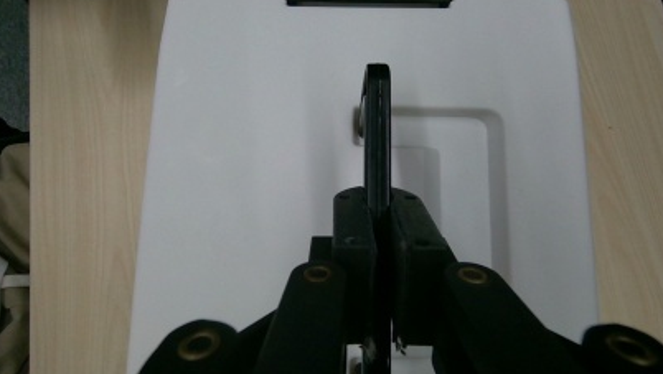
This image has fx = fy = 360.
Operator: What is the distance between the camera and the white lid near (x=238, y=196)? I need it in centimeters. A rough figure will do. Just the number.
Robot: 12
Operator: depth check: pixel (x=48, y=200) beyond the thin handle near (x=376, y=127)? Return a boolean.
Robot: True
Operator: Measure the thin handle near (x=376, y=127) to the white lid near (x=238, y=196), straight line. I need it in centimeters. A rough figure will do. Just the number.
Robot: 6
